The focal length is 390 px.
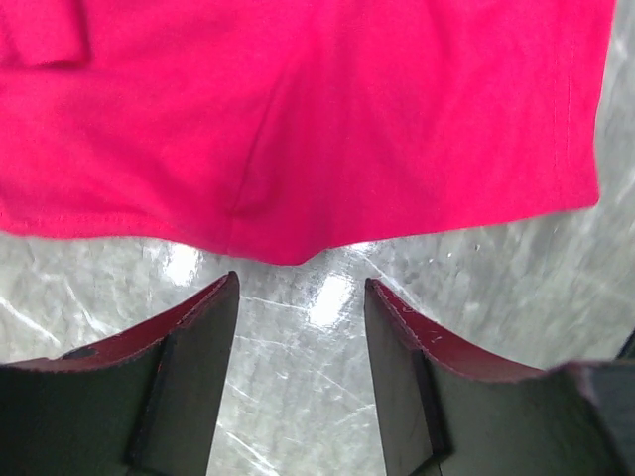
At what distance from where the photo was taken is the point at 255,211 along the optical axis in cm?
18.7

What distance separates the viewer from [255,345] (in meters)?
0.21

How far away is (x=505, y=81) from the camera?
7.31 inches

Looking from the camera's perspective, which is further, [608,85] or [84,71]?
[608,85]

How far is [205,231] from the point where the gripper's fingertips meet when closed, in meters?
0.06

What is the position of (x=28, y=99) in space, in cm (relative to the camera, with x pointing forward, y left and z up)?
(16.7, 12.5, 6.1)

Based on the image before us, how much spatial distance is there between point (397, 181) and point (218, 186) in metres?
0.09

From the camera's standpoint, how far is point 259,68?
0.17 metres

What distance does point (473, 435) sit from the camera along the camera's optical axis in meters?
0.06

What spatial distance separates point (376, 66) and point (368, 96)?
0.01 metres

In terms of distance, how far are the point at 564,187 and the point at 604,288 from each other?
0.227ft

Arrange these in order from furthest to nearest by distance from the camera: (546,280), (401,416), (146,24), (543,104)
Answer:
(546,280) > (543,104) > (146,24) > (401,416)

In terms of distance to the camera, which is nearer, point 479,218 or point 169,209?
point 169,209

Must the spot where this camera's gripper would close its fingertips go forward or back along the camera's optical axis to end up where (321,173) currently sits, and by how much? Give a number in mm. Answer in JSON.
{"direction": "forward", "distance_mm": 39}

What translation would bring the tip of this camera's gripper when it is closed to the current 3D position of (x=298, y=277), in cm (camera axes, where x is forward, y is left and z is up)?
(5.4, 0.3, -0.1)

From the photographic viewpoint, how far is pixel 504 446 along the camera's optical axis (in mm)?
47

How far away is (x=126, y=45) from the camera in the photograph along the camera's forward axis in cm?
16.6

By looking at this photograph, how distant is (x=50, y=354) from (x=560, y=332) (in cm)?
28.5

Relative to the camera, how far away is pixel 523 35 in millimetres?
181

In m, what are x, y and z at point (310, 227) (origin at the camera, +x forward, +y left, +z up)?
(0.193, 0.003, 0.006)

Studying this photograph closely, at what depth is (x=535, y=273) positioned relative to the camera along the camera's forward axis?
21.6 cm

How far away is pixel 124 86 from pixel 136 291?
0.10m

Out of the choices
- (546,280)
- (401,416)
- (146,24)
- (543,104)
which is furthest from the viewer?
(546,280)

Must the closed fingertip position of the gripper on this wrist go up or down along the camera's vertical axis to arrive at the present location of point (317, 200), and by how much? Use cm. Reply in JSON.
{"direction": "up", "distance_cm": 3.7}

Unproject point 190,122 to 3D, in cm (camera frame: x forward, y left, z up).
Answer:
(17.6, 5.7, 5.4)

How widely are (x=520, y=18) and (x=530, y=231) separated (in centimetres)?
10.6

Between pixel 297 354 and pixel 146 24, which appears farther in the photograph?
pixel 297 354
